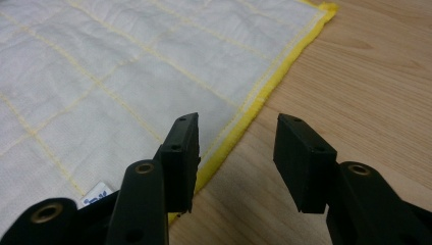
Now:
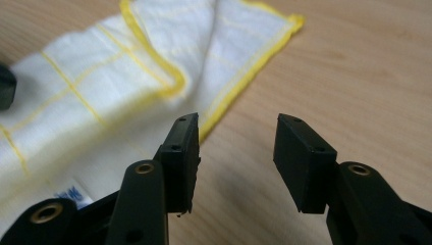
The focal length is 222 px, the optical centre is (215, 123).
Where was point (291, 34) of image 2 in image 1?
[324, 22]
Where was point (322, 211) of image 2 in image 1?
on the gripper
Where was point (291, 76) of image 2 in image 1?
[328, 67]
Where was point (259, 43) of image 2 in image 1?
[291, 32]
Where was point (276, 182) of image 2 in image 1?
hidden
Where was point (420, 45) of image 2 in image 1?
out of view
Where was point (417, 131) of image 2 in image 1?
out of view
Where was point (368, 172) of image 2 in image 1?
on the gripper
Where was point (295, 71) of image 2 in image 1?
[332, 63]
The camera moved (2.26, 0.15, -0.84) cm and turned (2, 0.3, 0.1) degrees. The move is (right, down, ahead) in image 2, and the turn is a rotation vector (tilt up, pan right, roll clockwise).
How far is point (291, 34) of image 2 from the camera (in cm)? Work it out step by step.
In image 1: (324, 22)
Lens distortion: small
With the camera's turn undone = (324, 22) rotated by (-2, -0.3, -0.1) degrees = (321, 31)
Parallax in x = 321 - 291 = 30 px
Pixels from centre = 321 - 215 = 106 px
Depth = (focal length · move right - pixels from centre · move ahead) / parallax = (222 · 2.26 - 106 · (-0.84)) / 30 = (501.72 - (-89.04)) / 30 = 590.76 / 30 = 19.7 cm
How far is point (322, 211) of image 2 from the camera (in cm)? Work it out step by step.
In image 1: it moves with the camera, so can't triangulate
Depth by eye ≈ 7.5 cm
